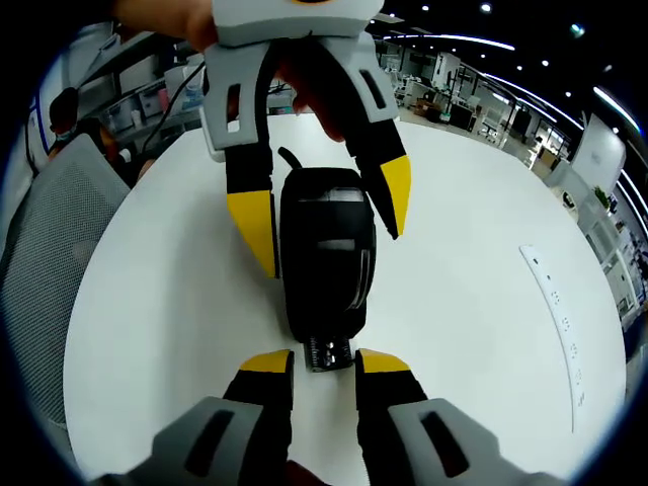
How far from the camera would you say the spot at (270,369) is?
8.1 cm
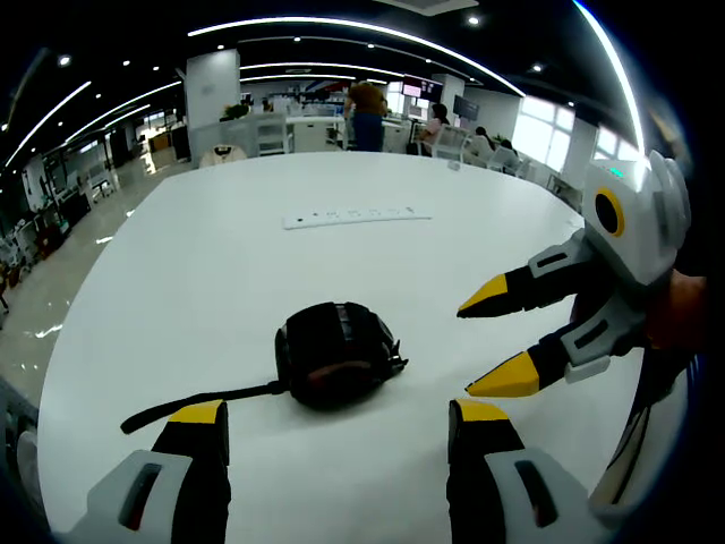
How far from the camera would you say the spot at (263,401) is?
18.6 cm
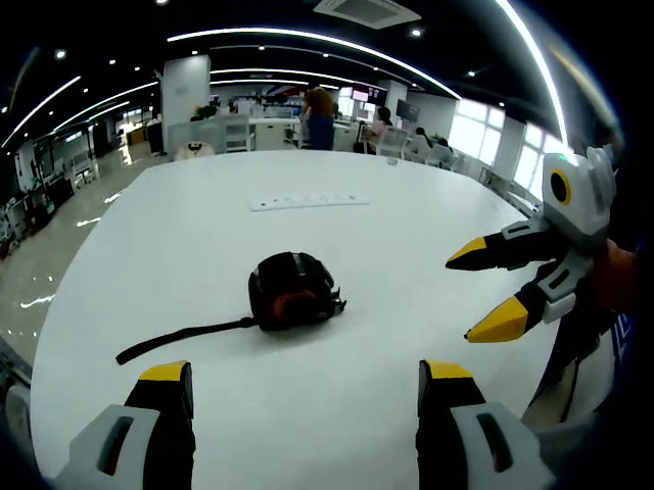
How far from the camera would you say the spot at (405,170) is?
93.5 cm
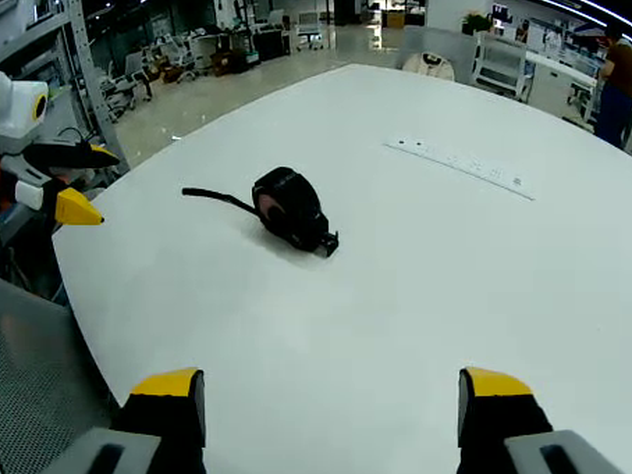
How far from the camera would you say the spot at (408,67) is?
139.6 cm
